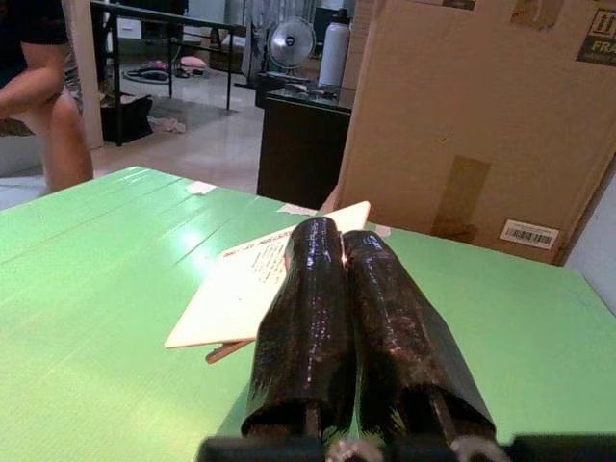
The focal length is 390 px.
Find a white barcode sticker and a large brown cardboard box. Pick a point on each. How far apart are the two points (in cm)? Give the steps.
White barcode sticker: pixel (516, 231), depth ≈ 52.1 cm
Large brown cardboard box: pixel (482, 129), depth ≈ 47.8 cm
Difference in the image plane ≈ 14.1 cm
Depth difference = 52.1 − 47.8 = 4.3 cm
Distance = √(difference in the image plane² + depth difference²) = √(14.1² + 4.3²) = 14.7 cm
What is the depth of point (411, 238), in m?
0.492
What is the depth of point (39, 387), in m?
0.222
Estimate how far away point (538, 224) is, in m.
0.512
